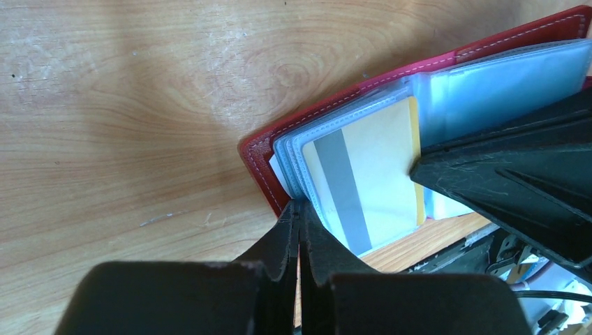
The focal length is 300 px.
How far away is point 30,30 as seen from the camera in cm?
8.1

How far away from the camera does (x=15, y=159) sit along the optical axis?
9.1 centimetres

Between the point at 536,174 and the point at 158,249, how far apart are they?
0.163m

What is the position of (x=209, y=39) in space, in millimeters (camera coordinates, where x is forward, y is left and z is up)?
(103, 32, 45)

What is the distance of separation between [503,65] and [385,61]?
0.049m

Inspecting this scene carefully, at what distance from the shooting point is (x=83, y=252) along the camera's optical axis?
11.3 centimetres

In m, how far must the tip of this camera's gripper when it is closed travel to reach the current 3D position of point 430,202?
0.075

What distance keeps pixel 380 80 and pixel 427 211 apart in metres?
0.083

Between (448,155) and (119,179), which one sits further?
(448,155)

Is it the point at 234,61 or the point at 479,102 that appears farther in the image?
the point at 479,102

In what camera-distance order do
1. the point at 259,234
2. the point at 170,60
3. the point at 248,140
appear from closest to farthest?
the point at 170,60 → the point at 248,140 → the point at 259,234

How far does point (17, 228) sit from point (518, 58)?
0.194m

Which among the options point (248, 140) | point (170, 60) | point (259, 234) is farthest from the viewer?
point (259, 234)

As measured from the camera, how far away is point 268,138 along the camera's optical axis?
0.127 metres

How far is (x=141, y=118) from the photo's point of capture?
10.3cm

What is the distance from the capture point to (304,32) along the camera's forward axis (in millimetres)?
118

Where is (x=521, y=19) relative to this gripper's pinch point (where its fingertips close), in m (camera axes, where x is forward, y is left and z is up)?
(0.030, -0.134, 0.108)

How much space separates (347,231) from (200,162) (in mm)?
78

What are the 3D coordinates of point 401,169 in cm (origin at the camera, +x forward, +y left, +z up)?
(14.6, -4.8, 0.1)

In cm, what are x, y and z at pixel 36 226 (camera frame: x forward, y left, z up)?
(10.2, 9.1, -1.9)

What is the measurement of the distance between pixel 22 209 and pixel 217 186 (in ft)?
0.210

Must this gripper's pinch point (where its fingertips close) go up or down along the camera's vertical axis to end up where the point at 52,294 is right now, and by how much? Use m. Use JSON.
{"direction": "down", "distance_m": 0.030}

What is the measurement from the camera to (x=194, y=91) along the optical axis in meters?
0.108

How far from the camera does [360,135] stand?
0.422 feet

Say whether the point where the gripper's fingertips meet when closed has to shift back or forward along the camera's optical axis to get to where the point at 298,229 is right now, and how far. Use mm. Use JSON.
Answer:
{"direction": "back", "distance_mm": 46}

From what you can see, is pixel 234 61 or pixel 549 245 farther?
pixel 549 245

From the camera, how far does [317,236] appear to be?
97mm
